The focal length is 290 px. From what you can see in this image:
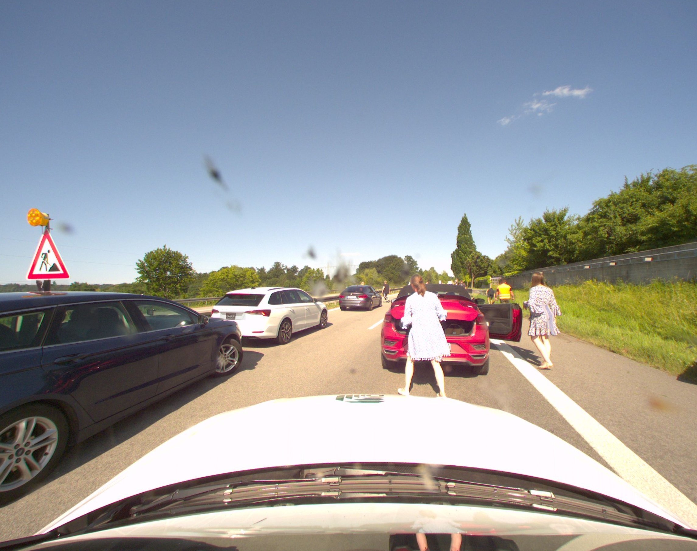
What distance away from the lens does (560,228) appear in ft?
76.5

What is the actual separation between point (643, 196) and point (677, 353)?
1438 centimetres

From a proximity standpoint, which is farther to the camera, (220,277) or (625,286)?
(220,277)

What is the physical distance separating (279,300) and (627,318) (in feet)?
38.6

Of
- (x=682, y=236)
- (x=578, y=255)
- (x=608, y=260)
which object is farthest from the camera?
(x=578, y=255)

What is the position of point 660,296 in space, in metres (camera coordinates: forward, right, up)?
(10.05, 10.98, -0.73)

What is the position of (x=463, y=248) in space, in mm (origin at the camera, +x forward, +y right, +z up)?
(57594, 22751, 5152)

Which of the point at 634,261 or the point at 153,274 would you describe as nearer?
the point at 634,261

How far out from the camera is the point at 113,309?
332 centimetres

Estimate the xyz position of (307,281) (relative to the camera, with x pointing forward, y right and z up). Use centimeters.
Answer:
(7508, -1040, -168)

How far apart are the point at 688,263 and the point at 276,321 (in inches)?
573

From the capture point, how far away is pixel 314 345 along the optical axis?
7.39 metres

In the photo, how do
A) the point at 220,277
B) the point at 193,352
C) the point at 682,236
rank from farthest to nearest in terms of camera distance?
the point at 220,277 > the point at 682,236 > the point at 193,352

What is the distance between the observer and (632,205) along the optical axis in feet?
50.5

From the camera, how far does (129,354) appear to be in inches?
123

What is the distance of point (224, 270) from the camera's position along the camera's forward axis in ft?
145

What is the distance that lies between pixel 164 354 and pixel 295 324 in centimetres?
472

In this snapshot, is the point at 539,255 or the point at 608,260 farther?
the point at 539,255

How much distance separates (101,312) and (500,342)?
7.84 meters

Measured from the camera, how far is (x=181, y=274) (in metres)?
36.6

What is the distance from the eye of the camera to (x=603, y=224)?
16.1 meters

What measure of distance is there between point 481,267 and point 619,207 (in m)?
35.0

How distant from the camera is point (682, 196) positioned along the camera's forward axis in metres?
12.0
